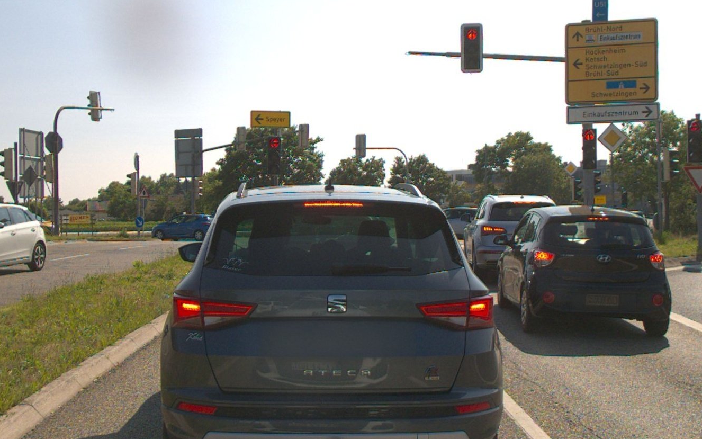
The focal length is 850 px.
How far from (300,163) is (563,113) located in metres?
44.0

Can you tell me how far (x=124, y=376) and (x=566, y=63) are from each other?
66.5 ft

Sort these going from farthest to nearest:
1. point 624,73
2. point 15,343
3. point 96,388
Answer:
1. point 624,73
2. point 15,343
3. point 96,388

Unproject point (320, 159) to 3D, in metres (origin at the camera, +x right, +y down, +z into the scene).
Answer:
(-2.54, -4.63, 69.18)

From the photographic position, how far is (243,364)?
13.0 feet

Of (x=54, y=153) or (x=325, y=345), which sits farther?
(x=54, y=153)

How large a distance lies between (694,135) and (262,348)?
230ft

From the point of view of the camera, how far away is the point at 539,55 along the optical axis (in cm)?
2529

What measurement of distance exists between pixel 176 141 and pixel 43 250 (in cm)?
3367

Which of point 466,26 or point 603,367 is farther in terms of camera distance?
point 466,26

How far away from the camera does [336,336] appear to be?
157 inches

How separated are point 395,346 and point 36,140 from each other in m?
33.5

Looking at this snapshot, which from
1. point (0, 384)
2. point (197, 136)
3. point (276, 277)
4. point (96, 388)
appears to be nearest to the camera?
point (276, 277)

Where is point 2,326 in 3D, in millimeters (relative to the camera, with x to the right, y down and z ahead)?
(-3823, 1118, 9201)

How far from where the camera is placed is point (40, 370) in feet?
22.3

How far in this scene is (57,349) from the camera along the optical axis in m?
7.85

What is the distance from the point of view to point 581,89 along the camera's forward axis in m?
24.9

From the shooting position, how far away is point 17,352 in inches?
291

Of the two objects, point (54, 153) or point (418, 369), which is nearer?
point (418, 369)

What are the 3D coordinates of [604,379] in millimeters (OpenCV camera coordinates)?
(2234, 1345, 7727)

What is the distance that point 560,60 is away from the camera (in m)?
25.2

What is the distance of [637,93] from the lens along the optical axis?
2451 cm

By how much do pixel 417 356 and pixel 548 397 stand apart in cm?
326
